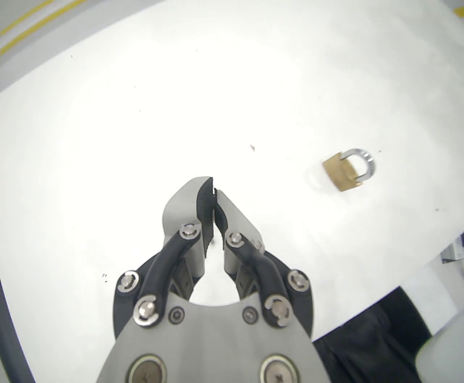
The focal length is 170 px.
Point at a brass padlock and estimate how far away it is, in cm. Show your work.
Position in the image: (340, 171)
Edge pixels: (342, 153), (361, 184)
Size in pixels = √((361 − 342)² + (184 − 153)²) = 36 px
True size ≈ 4.2 cm
Distance = focal length × true size ÷ size in pixels = 170 × 4.2 ÷ 36 = 19.8 cm
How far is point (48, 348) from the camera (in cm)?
20.7
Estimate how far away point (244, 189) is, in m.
0.232
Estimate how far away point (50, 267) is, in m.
0.227
